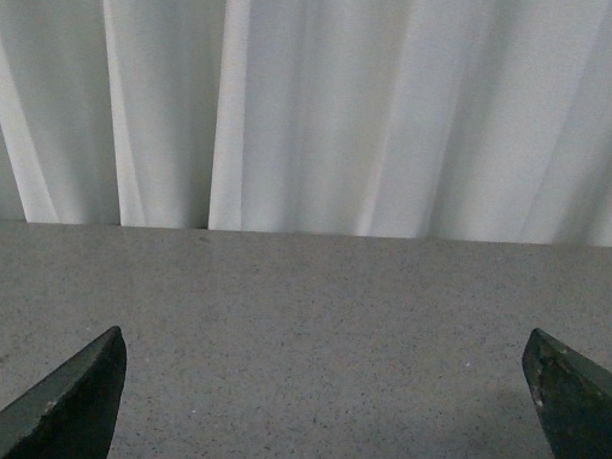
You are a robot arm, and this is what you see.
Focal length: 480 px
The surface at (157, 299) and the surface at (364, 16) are 39.5cm apart.
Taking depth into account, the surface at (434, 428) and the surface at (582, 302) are 29.4cm apart.
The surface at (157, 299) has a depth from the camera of 53.2cm.
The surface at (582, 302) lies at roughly 58.7cm from the camera.
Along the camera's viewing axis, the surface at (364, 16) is 55.1cm out.
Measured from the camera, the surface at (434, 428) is 40.9cm away.
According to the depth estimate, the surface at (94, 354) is 8.4cm from the camera.
